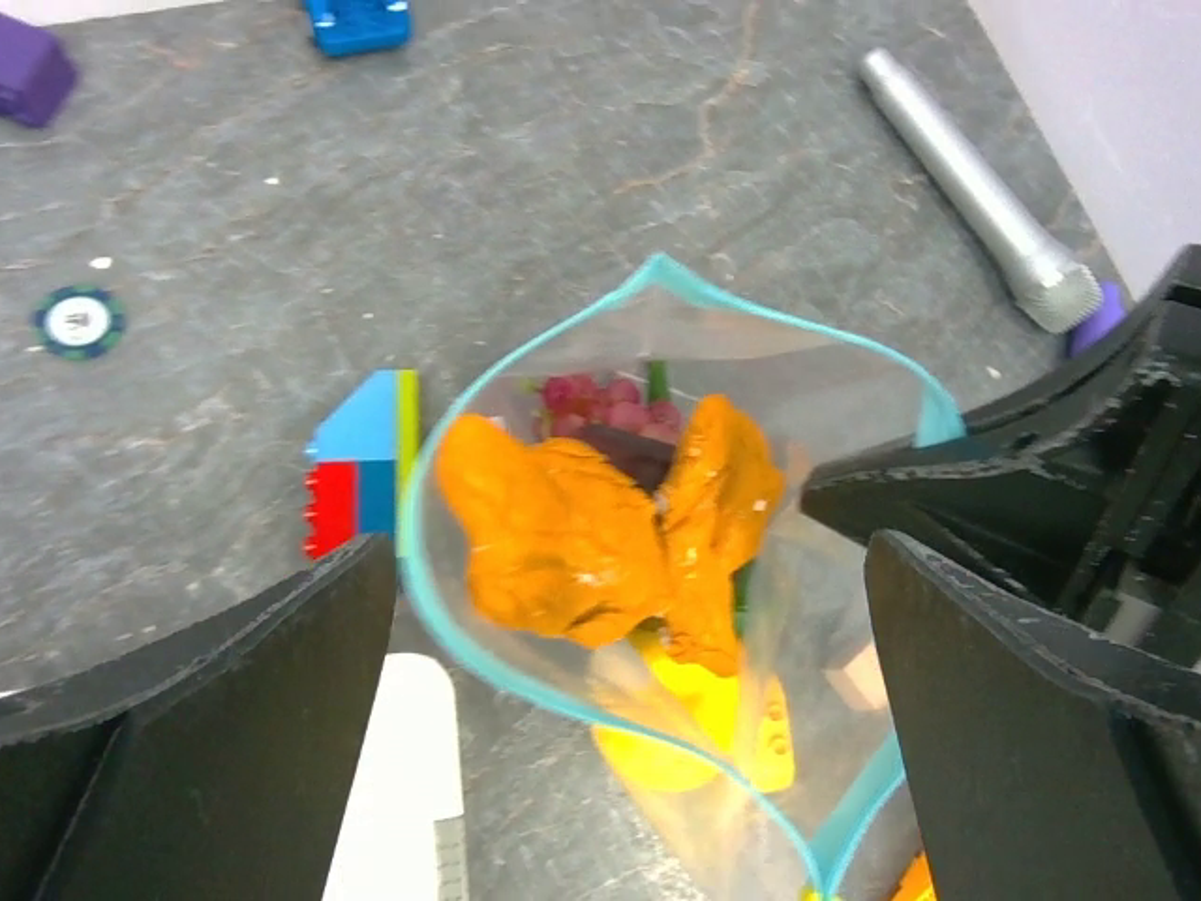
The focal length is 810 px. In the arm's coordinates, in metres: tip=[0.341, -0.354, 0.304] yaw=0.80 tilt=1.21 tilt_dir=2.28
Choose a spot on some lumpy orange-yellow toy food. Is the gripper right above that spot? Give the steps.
Lumpy orange-yellow toy food: at (592, 562)
Going straight down, the gripper lands at: (555, 614)
Error right in the picture ~ 0.010 m
Error up in the picture ~ 0.015 m
Picture right, in the arm's axes = (cos(yaw), sin(yaw)) = (cos(0.80), sin(0.80)) = (0.697, 0.717)
Picture up, in the arm's axes = (-sin(yaw), cos(yaw)) = (-0.717, 0.697)
Move = error right * picture right + error up * picture up = 0.010 * (0.697, 0.717) + 0.015 * (-0.717, 0.697) = (-0.004, 0.018) m
Target = tip + move = (0.341, -0.354) + (-0.004, 0.018) = (0.337, -0.336) m
Length of the move = sqrt((-0.004)**2 + 0.018**2) = 0.018 m
Lined up (within 0.02 m)? 0.018 < 0.02, so yes
